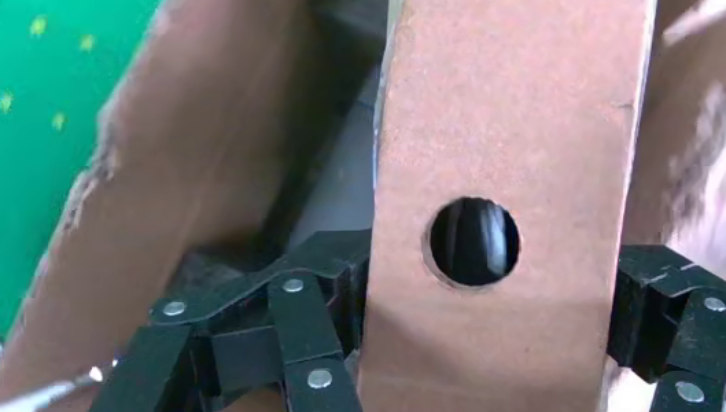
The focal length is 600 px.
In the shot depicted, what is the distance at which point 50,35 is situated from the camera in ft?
1.907

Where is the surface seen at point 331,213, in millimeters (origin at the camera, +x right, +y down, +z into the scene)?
(-27, 7, 562)

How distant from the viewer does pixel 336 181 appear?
0.562 m

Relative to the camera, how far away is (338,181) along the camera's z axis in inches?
22.13

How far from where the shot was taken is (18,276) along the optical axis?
600 millimetres

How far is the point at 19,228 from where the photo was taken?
1.955ft

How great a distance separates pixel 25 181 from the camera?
1.945ft

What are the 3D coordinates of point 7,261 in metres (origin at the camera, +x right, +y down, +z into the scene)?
(-0.328, 0.051, 0.600)

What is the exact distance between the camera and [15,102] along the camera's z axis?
1.932 feet

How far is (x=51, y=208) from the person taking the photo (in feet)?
1.947

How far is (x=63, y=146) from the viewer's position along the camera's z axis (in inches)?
23.11
